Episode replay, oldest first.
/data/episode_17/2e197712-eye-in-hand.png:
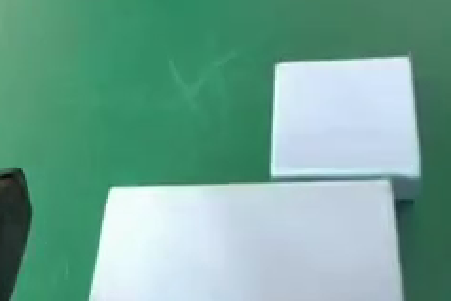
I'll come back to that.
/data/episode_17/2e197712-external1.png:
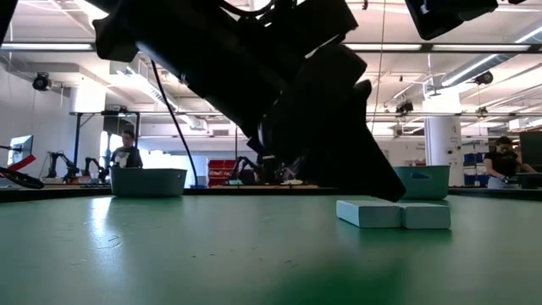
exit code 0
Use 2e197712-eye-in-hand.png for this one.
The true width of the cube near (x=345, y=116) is 29 millimetres.
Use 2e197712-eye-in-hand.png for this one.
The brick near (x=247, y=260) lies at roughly 113 millimetres from the camera.
